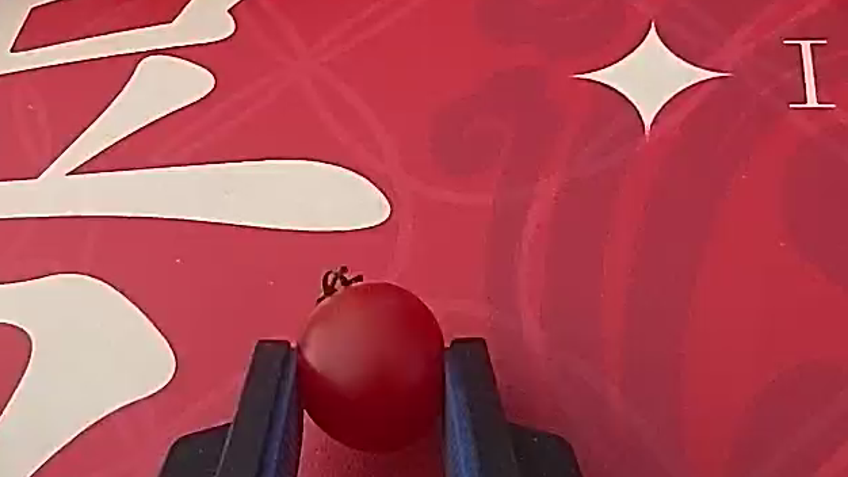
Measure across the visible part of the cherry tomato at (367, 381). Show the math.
Real span: about 2.5 cm
Edges: (363, 451), (374, 282)
Span in the image = sqrt((374 - 363)^2 + (451 - 282)^2) = 169 px
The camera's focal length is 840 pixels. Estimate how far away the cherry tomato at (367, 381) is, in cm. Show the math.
Depth = focal length * real span / span in the image = 840 * 2.5 / 169 = 12.4 cm
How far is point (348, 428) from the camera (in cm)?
11.5
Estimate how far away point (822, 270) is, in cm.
12.1
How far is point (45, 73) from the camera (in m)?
0.229
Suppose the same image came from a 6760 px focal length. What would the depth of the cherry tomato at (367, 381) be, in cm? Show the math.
Depth = focal length * real span / span in the image = 6760 * 2.5 / 169 = 100.0 cm
